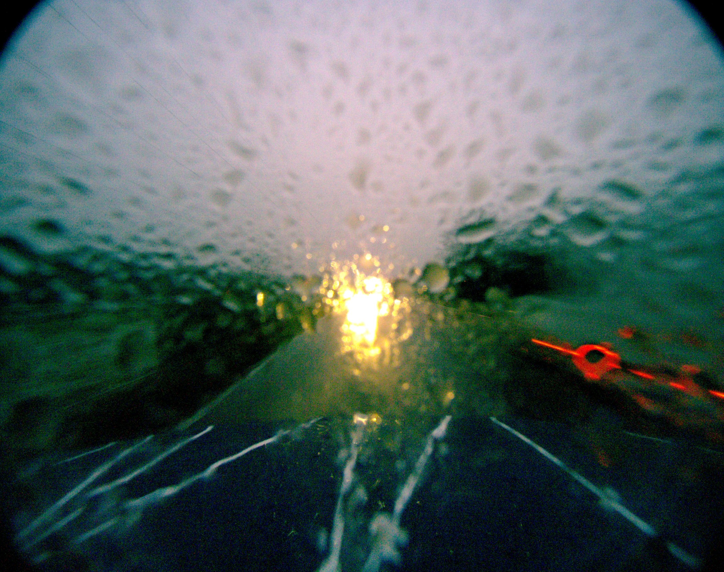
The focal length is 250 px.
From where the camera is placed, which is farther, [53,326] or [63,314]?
[63,314]

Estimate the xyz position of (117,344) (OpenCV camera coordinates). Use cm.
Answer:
(-2269, 514, 2345)

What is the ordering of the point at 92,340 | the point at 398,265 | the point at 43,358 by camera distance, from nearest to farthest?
the point at 398,265, the point at 43,358, the point at 92,340

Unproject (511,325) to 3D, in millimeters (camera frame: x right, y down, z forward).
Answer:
(5722, 1416, 9835)

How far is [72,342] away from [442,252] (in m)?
43.2

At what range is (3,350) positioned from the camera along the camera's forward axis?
21531 millimetres

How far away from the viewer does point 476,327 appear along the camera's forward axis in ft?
31.8

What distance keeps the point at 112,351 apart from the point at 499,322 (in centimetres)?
2823

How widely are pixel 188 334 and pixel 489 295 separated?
67.9 feet

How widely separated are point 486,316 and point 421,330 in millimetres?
5050

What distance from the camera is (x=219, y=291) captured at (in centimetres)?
1166

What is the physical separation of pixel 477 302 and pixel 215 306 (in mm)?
20777

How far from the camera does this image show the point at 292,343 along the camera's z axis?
779 centimetres

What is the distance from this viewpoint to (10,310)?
53.0 m

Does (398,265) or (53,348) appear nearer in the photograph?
(398,265)

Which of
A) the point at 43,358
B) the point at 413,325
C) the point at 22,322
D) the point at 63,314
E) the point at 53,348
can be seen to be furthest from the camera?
the point at 63,314

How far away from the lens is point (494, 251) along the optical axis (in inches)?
865

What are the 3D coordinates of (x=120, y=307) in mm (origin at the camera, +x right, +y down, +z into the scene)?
(-57406, 4363, 59983)

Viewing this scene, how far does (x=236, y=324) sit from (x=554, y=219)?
84.2 feet

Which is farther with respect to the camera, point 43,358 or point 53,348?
point 53,348

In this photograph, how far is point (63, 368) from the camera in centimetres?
1653

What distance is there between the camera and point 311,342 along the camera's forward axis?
774 centimetres

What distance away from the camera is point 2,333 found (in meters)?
29.8
